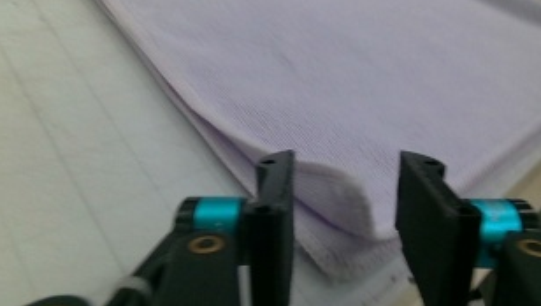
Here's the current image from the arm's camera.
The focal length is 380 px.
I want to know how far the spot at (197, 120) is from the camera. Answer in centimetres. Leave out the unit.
15.5

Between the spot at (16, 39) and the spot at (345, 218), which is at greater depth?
spot at (16, 39)

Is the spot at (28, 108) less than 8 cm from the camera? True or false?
False

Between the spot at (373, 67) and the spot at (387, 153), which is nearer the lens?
spot at (387, 153)

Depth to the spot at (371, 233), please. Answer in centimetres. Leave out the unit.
11.8

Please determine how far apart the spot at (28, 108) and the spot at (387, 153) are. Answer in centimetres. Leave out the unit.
14.0

